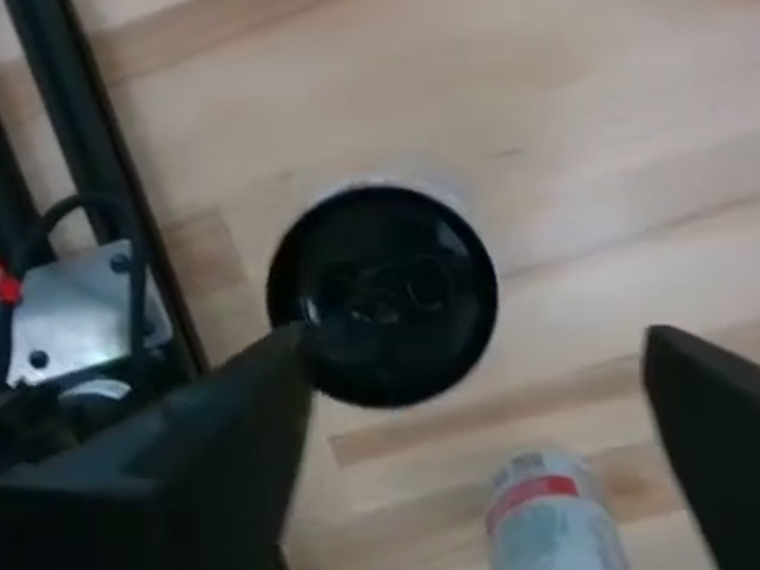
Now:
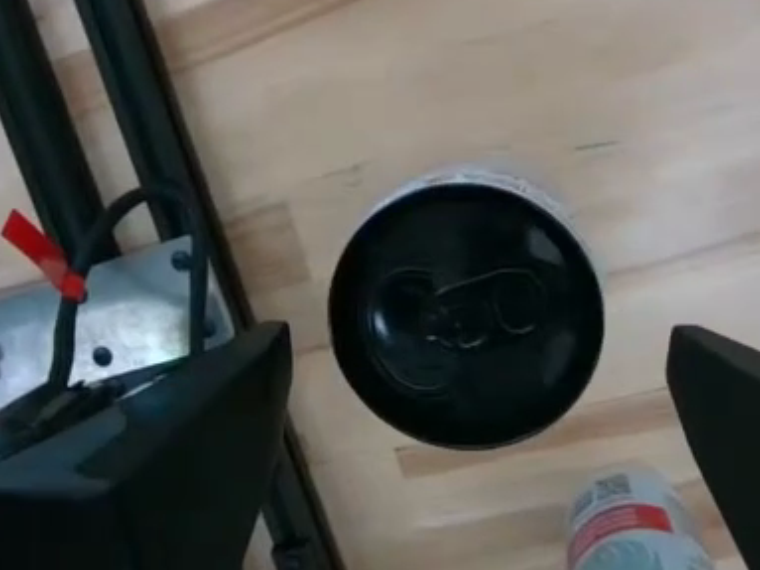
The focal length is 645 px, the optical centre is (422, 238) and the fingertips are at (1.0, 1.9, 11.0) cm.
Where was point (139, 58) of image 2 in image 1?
[75, 70]
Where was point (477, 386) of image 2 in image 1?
[394, 356]
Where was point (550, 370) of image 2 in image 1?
[456, 340]
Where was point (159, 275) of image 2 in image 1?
[97, 278]
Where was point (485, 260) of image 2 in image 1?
[400, 249]
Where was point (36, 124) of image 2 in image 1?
out of view
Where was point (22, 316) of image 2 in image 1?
out of view
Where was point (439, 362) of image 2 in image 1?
[363, 339]
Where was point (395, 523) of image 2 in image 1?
[332, 510]
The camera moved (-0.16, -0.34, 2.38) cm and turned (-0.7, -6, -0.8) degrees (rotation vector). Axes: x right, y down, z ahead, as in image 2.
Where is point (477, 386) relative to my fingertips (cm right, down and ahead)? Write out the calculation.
Match in image 1: (394, 356)
Lens distortion: small
Corrected for the turn = (394, 356) rotated by (0.7, 6, 0.8) degrees = (460, 348)
Parallax in y = 348 − 386 = -38 px
Pixels from centre = 348 − 238 = 110 px
Depth = (focal length × move down − pixels from centre × move ahead) ÷ parallax = (645 × (-0.34) − 110 × 2.38) ÷ (-38) = (-219.3 − 261.8) ÷ (-38) = -481.1 ÷ (-38) = 12.7 cm
Right of the camera = (x − centre x) × depth ÷ focal length = (477 − 422) × 12.7 ÷ 645 = 1.1 cm
Down from the camera = (y − centre y) × depth ÷ focal length = (386 − 238) × 12.7 ÷ 645 = 2.9 cm
From the fingertips = (right, down, depth) − fingertips = (1.1, 2.9, 12.7) − (1.0, 1.9, 11.0) = (0.1, 1.0, 1.7) cm
Would closing now pinch that exact spot? maybe
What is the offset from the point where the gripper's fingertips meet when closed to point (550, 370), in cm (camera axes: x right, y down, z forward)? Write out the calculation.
Match in image 1: (456, 340)
Lens distortion: small
Corrected for the turn = (456, 340) rotated by (0.7, 6, 0.8) degrees = (523, 334)
Parallax in y = 334 − 370 = -36 px
Pixels from centre = 334 − 238 = 96 px
Depth = (focal length × move down − pixels from centre × move ahead) ÷ parallax = (645 × (-0.34) − 96 × 2.38) ÷ (-36) = (-219.3 − 228.48) ÷ (-36) = -447.78 ÷ (-36) = 12.4 cm
Right of the camera = (x − centre x) × depth ÷ focal length = (550 − 422) × 12.4 ÷ 645 = 2.5 cm
Down from the camera = (y − centre y) × depth ÷ focal length = (370 − 238) × 12.4 ÷ 645 = 2.5 cm
From the fingertips = (right, down, depth) − fingertips = (2.5, 2.5, 12.4) − (1.0, 1.9, 11.0) = (1.5, 0.6, 1.4) cm
Would closing now pinch that exact spot? maybe
